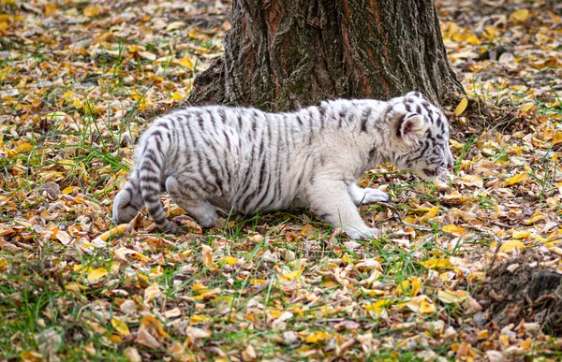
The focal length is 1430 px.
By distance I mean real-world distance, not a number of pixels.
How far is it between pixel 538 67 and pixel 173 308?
324 inches

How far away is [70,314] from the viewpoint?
686 cm

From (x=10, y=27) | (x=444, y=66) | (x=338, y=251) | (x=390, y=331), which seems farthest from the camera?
(x=10, y=27)

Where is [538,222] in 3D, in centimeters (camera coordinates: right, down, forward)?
(167, 27, 929)

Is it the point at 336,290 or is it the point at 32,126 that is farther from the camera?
the point at 32,126

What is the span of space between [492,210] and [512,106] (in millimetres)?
2809

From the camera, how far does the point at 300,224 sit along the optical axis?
9695 millimetres

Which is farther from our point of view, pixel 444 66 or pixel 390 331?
pixel 444 66

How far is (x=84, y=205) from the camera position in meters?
10.0

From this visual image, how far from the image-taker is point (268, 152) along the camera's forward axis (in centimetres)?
953

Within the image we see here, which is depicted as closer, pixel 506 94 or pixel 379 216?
pixel 379 216

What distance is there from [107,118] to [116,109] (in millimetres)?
163

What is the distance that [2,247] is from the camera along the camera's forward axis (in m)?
8.59

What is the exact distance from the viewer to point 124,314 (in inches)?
283

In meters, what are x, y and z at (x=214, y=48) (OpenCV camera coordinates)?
(-0.72, -1.42, 15.30)

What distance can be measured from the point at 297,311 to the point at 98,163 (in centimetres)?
427

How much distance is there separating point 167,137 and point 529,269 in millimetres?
2692

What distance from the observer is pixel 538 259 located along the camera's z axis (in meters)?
7.65

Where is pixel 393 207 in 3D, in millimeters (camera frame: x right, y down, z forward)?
(785, 183, 9945)

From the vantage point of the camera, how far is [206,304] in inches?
295

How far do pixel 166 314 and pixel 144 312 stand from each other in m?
0.13

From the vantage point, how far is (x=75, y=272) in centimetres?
770

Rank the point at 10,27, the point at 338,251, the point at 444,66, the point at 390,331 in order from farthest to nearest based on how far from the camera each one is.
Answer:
the point at 10,27 → the point at 444,66 → the point at 338,251 → the point at 390,331
